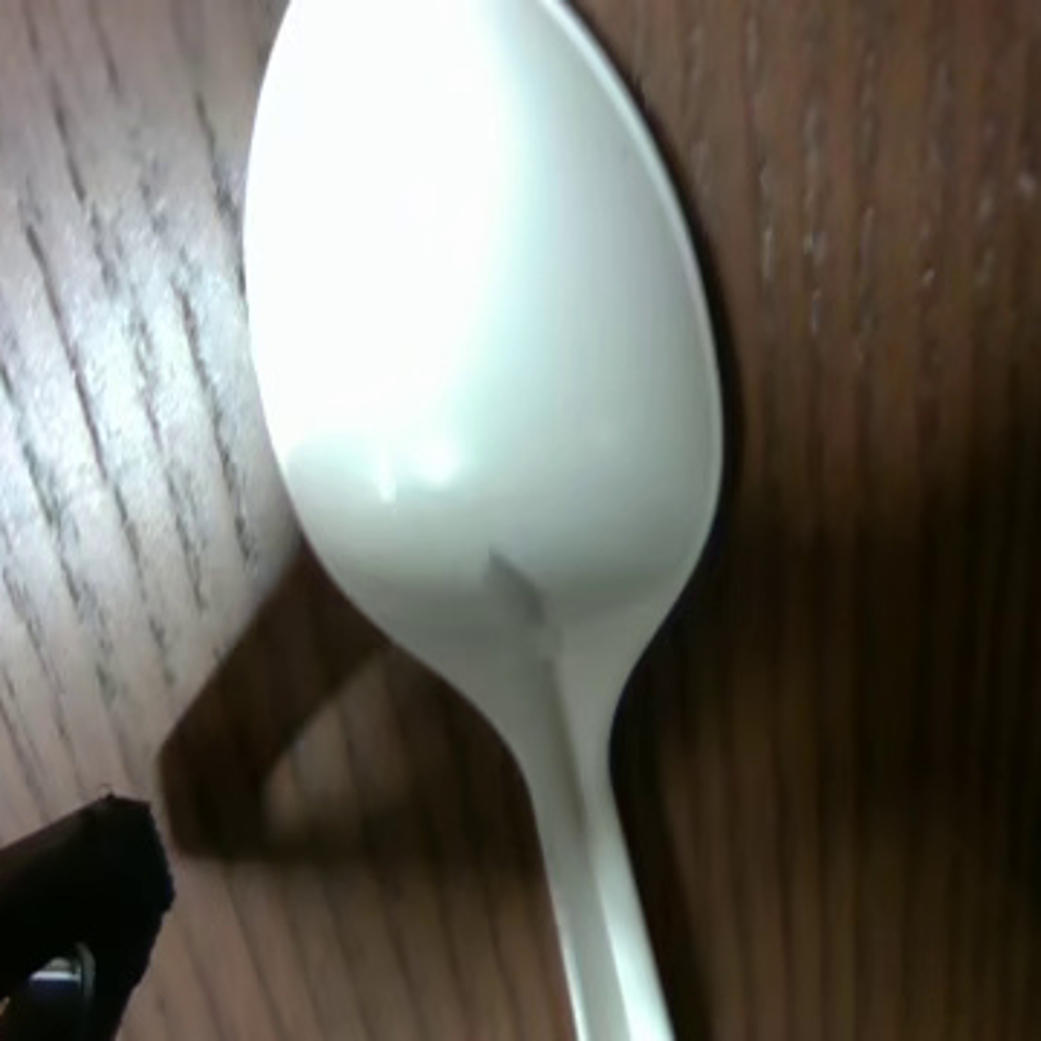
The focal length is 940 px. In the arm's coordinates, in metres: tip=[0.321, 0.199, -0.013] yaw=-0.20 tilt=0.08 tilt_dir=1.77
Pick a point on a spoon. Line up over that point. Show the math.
Spoon: at (481, 319)
Going straight down, the gripper lands at: (579, 853)
Offset right in the image ≈ -0.008 m
Offset up in the image ≈ 0.054 m
Image right, in the arm's axes = (cos(yaw), sin(yaw)) = (cos(-0.20), sin(-0.20)) = (0.980, -0.199)
Image up, in the arm's axes = (-sin(yaw), cos(yaw)) = (0.199, 0.980)
Move = offset right · image right + offset up · image up = -0.008 · (0.980, -0.199) + 0.054 · (0.199, 0.980) = (0.003, 0.055) m
New position = tip + move = (0.321, 0.199) + (0.003, 0.055) = (0.324, 0.254) m
Length of the move = √(0.003² + 0.055²) = 0.055 m
Lined up to begin with (within 0.02 m)? 0.055 ≥ 0.02, so no
